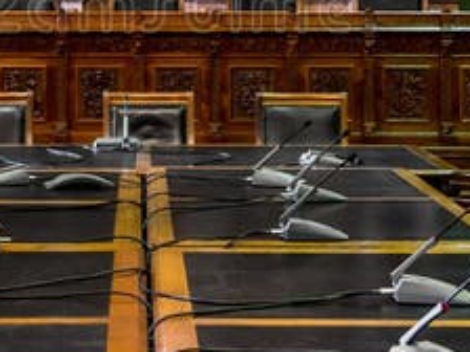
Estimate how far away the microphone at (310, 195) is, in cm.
343.0
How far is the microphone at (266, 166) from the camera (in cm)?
426.0
